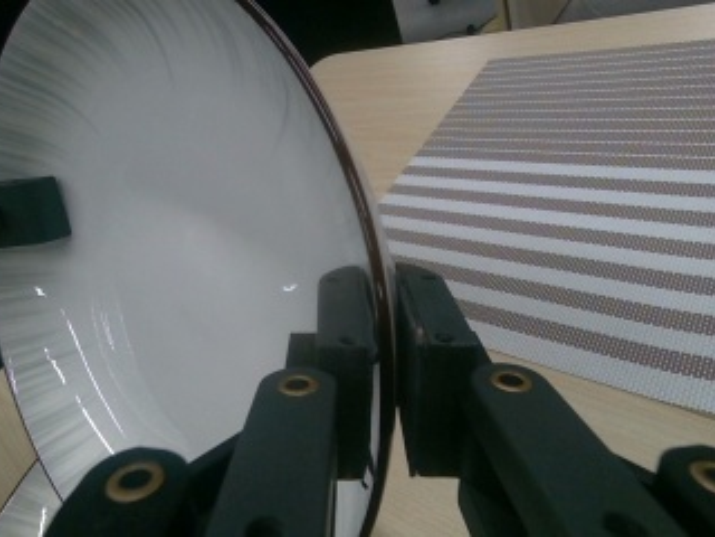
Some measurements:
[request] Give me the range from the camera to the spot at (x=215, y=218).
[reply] 15.8 centimetres
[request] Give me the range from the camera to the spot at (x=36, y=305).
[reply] 19.4 centimetres
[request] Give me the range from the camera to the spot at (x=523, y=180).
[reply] 33.3 centimetres
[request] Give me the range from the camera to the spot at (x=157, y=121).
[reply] 15.5 centimetres
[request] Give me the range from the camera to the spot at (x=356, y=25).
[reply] 142.7 centimetres
